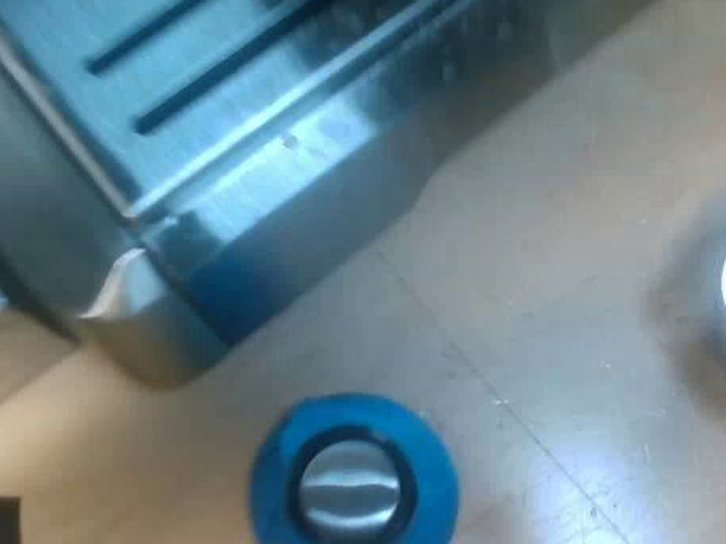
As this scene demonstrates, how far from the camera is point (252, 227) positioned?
0.647 ft

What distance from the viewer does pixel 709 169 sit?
255 mm

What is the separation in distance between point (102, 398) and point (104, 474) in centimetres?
1.9

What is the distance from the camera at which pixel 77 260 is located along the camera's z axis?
194 mm

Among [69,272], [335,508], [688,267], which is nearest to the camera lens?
[69,272]

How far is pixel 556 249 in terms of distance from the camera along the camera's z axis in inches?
9.86

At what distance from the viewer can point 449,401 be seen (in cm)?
24.2

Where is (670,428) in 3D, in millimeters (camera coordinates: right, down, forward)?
(77, 39, 241)

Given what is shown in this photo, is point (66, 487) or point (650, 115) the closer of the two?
point (66, 487)

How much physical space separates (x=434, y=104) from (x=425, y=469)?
0.086 metres

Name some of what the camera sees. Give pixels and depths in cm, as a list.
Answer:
- pale wooden table (576, 220): 25.2 cm
- blue tamper (355, 495): 22.7 cm
- steel espresso machine (257, 109): 19.6 cm

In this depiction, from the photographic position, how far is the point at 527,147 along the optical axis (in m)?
0.256

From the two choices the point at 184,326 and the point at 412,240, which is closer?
the point at 184,326

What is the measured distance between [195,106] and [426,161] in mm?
56

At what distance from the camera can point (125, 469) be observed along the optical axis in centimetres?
23.8

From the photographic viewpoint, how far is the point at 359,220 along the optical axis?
0.225 metres

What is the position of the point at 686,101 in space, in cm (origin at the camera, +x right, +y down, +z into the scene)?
(8.6, -4.5, 25.9)

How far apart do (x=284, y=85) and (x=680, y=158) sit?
0.377 feet
